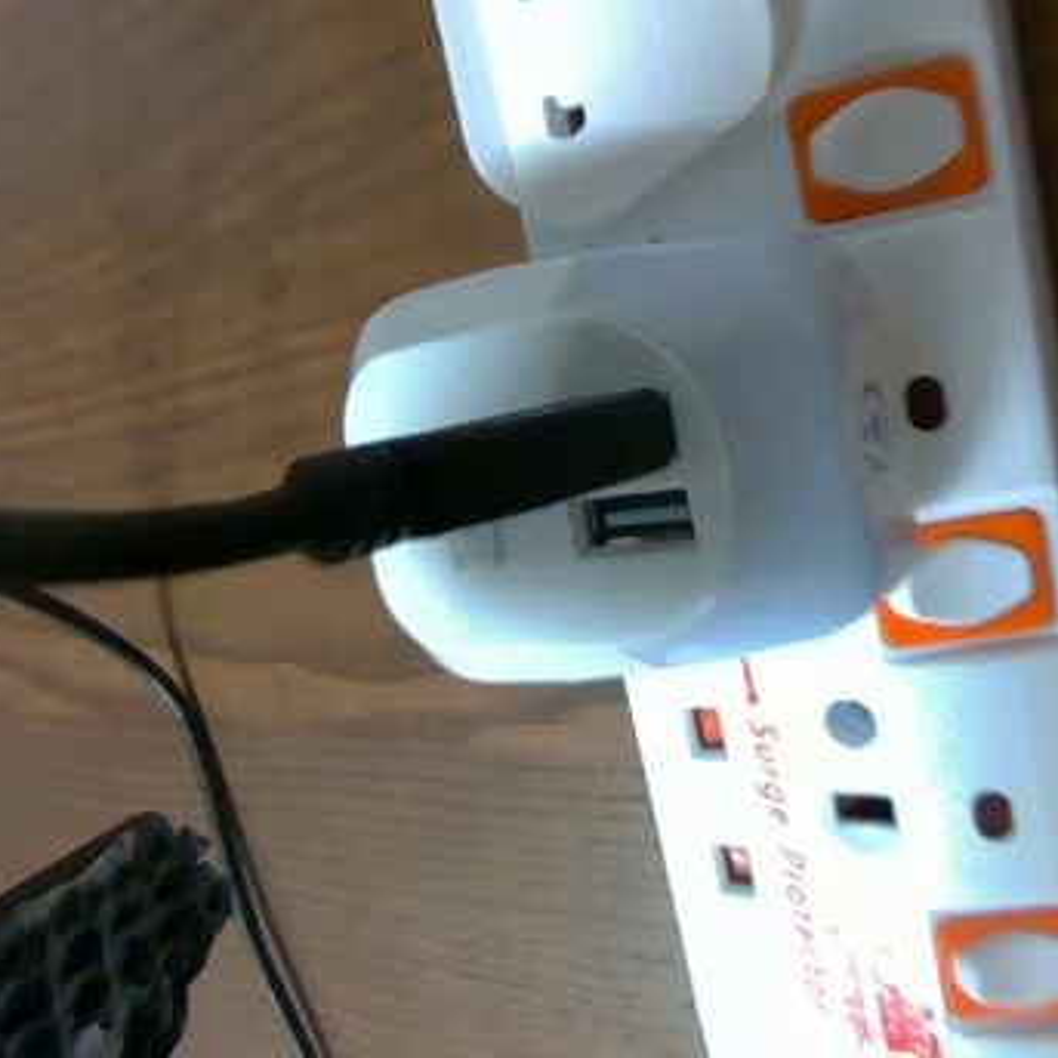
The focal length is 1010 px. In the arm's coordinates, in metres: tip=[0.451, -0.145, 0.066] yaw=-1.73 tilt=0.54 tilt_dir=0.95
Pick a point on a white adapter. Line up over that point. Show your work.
White adapter: pixel (710, 562)
Where the gripper would land: (821, 696)
Gap right in the image ≈ -0.001 m
Gap up in the image ≈ 0.026 m
Image right, in the arm's axes = (cos(yaw), sin(yaw)) = (cos(-1.73), sin(-1.73)) = (-0.159, -0.987)
Image up, in the arm's axes = (-sin(yaw), cos(yaw)) = (0.987, -0.159)
Move = gap right × image right + gap up × image up = -0.001 × (-0.159, -0.987) + 0.026 × (0.987, -0.159) = (0.026, -0.003) m
Target = tip + move = (0.451, -0.145) + (0.026, -0.003) = (0.477, -0.148) m
Length of the move = √(0.026² + (-0.003)²) = 0.026 m
Lined up before moving (within 0.02 m)? 0.026 ≥ 0.02, so no
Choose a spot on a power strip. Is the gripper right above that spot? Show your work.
Power strip: pixel (717, 90)
Where the gripper would land: (821, 696)
Gap right in the image ≈ -0.013 m
Gap up in the image ≈ 0.077 m
Image right, in the arm's axes = (cos(yaw), sin(yaw)) = (cos(-1.73), sin(-1.73)) = (-0.159, -0.987)
Image up, in the arm's axes = (-sin(yaw), cos(yaw)) = (0.987, -0.159)
Move = gap right × image right + gap up × image up = -0.013 × (-0.159, -0.987) + 0.077 × (0.987, -0.159) = (0.078, 0.001) m
Target = tip + move = (0.451, -0.145) + (0.078, 0.001) = (0.529, -0.144) m
Length of the move = √(0.078² + 0.001²) = 0.078 m
Lined up (within 0.02 m)? 0.078 ≥ 0.02, so no
